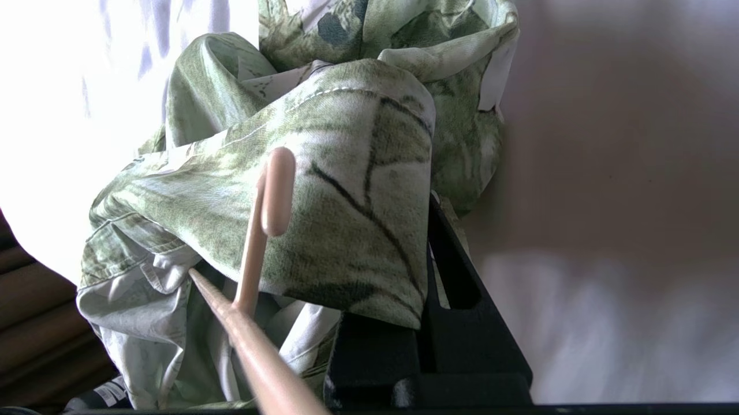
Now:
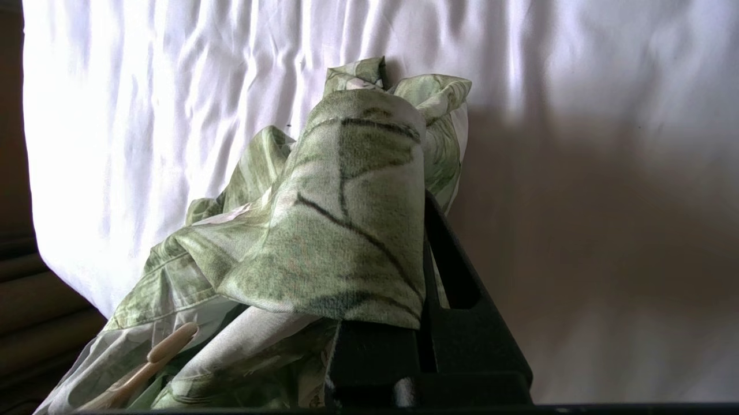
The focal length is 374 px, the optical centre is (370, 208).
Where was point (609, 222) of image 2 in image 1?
[636, 131]
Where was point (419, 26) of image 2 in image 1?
out of view
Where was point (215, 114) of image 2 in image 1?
[147, 61]
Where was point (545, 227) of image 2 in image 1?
[551, 149]
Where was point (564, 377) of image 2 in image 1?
[584, 330]
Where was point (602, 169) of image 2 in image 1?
[625, 57]
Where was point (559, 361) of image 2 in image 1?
[576, 311]
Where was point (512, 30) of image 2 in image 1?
out of view
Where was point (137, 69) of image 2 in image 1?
[53, 18]
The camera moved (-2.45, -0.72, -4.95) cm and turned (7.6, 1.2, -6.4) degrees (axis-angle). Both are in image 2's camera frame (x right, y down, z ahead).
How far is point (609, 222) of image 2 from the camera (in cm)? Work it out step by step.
Same point in image 1: (636, 131)
Lens distortion: small
With the camera's turn undone = (636, 131) rotated by (-7.6, -1.2, 6.4) degrees = (625, 211)
Shift in x = 625 − 609 = 16 px
Pixels from centre = 625 − 370 = 255 px
Depth = (focal length × move right − pixels from centre × move ahead) / shift = (374 × (-2.45) − 255 × (-4.95)) / 16 = (-916.3 − (-1262.25)) / 16 = 345.95 / 16 = 21.6 cm
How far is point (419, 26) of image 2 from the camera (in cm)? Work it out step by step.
Same point in image 1: out of view, so can't triangulate
Depth by eye ≈ 24.7 cm
